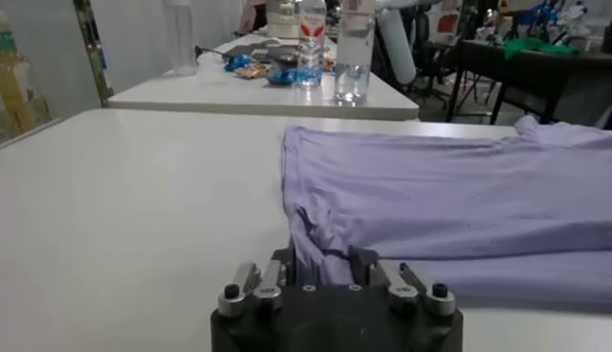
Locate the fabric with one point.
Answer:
(449,192)

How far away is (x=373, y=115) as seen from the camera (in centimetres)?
54.1
